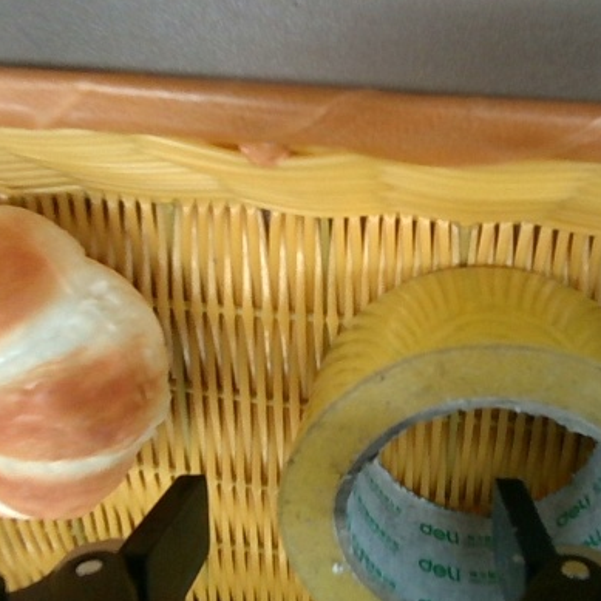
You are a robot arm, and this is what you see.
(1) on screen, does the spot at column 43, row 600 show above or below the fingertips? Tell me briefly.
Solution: In the picture, the spot at column 43, row 600 is below the fingertips.
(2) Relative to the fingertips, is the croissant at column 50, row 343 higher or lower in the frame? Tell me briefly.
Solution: The croissant at column 50, row 343 is higher in the frame.
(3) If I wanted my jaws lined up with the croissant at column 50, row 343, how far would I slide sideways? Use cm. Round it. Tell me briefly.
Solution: About 7 cm left.
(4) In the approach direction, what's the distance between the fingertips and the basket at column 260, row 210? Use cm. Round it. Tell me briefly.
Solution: About 2 cm.
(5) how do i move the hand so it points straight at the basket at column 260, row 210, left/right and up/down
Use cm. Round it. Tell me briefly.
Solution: Roughly 3 cm left and 9 cm up.
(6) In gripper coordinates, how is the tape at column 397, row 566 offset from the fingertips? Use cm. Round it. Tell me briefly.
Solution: The tape at column 397, row 566 is 1 cm right, 2 cm down and 1 cm forward.
